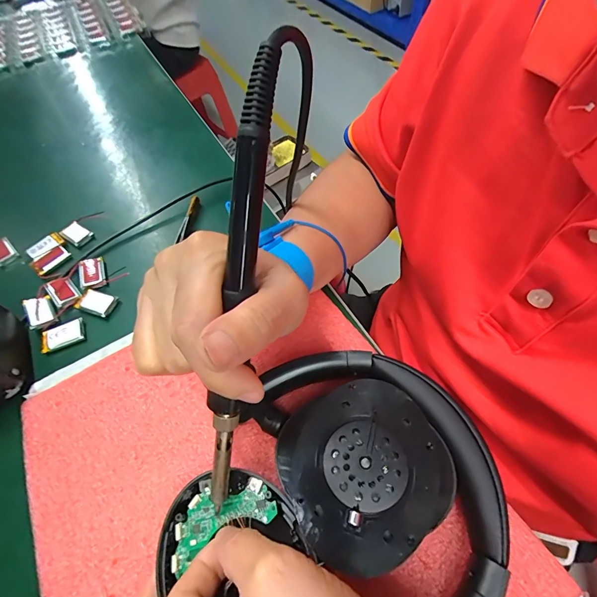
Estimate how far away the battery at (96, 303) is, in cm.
29.5
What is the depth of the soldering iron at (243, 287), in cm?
15.5
